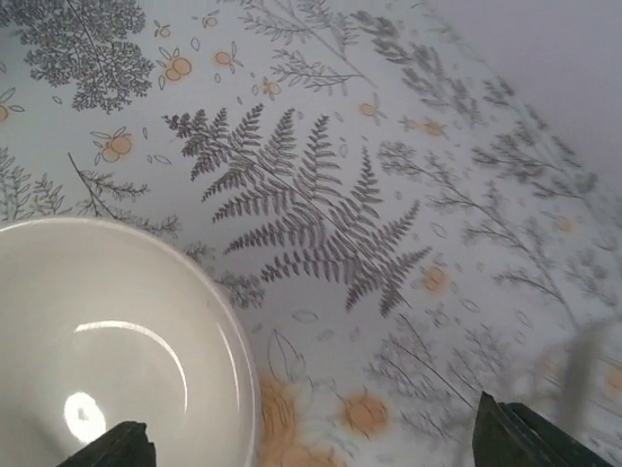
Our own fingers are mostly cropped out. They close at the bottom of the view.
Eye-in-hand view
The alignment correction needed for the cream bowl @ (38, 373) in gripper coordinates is 108 mm left and 45 mm down.
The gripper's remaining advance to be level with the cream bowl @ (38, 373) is 80 mm.
